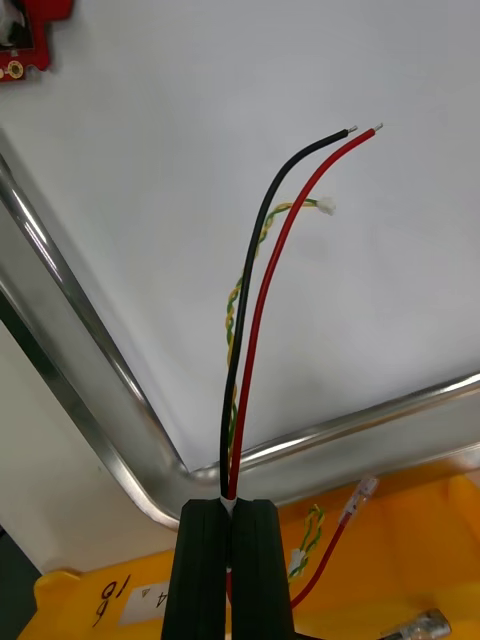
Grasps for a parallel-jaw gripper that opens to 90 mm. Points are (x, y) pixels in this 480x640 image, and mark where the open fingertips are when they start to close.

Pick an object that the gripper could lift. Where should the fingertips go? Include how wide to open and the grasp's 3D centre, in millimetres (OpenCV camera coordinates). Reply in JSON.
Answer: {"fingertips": [[237, 271], [271, 360]], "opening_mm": 38, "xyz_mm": [9, -1, 152]}

